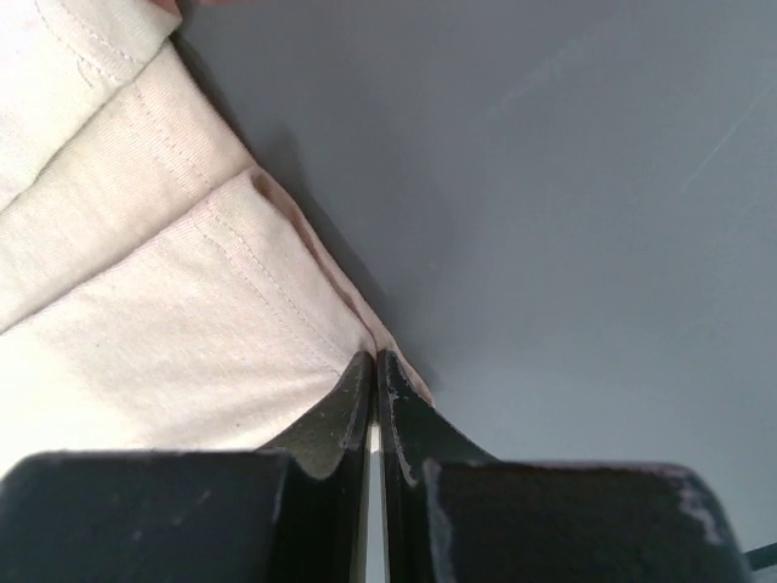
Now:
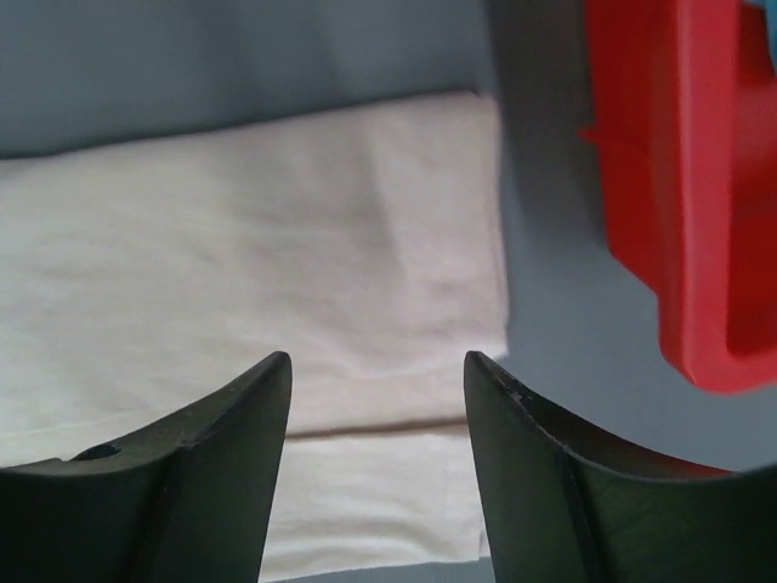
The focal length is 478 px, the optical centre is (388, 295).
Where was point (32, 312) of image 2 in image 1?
out of view
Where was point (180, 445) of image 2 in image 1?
on the gripper
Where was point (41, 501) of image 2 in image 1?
on the gripper
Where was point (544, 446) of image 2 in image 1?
on the gripper
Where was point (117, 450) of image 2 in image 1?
on the gripper
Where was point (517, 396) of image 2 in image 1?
on the gripper
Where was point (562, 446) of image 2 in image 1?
on the gripper
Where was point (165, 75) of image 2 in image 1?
out of view
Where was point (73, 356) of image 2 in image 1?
out of view
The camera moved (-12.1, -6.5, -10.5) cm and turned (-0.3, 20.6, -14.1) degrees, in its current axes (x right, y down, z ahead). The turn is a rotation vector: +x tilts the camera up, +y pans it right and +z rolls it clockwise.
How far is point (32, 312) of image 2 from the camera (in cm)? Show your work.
In image 1: out of view, so can't triangulate
Depth ≈ 18.7 cm
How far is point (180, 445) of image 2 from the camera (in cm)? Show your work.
In image 1: it moves with the camera, so can't triangulate
Depth ≈ 7.7 cm
